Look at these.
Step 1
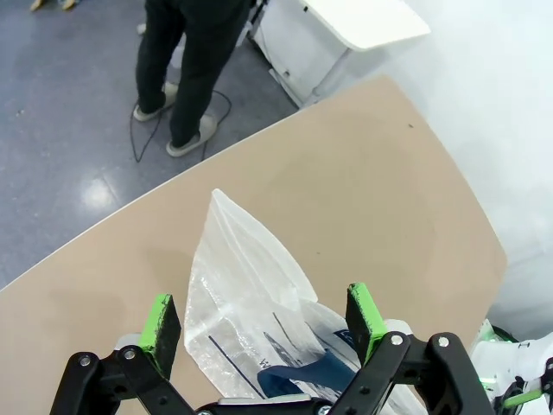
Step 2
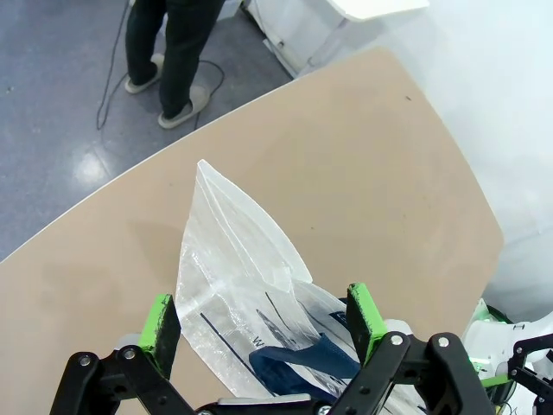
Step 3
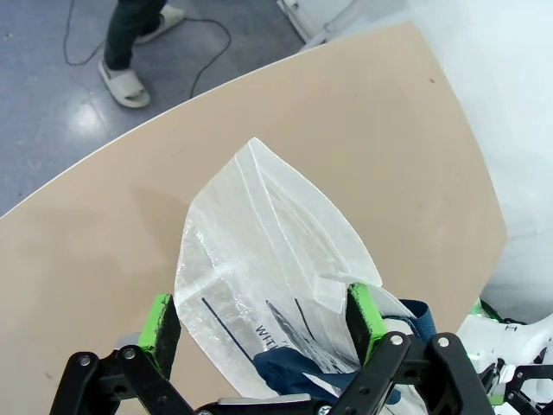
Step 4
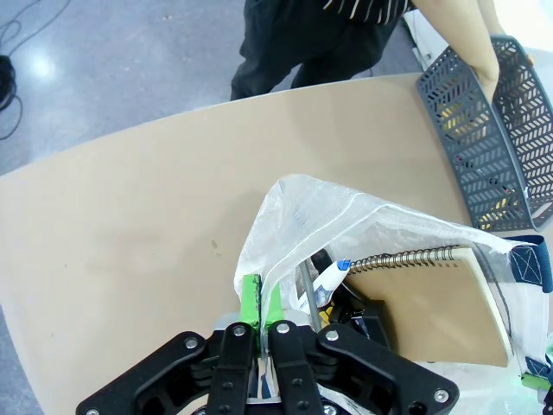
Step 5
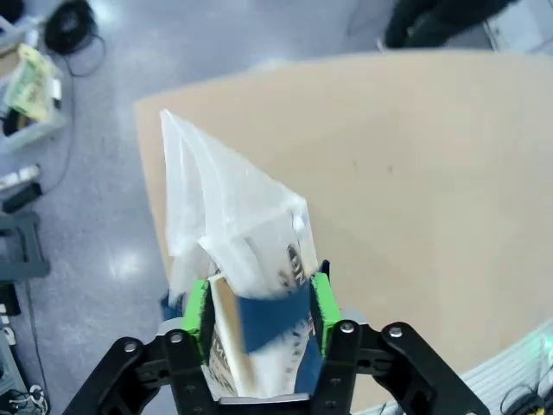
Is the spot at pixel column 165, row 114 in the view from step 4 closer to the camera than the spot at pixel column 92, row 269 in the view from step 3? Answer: nope
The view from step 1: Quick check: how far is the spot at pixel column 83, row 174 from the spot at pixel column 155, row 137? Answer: 376 mm
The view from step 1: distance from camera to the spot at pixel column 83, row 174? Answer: 1179 mm
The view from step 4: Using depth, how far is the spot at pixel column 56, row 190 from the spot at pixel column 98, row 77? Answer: 1252 mm
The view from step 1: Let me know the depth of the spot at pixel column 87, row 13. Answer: 1417 mm
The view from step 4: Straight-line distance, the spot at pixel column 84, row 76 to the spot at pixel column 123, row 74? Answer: 222 mm
